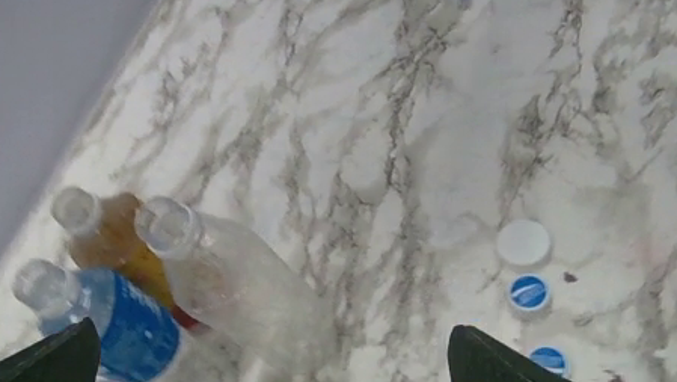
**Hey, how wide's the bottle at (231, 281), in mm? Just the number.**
65

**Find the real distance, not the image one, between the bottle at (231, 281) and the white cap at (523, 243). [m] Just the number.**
0.229

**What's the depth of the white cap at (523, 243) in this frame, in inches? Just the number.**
17.4

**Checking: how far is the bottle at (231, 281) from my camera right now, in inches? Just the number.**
13.8

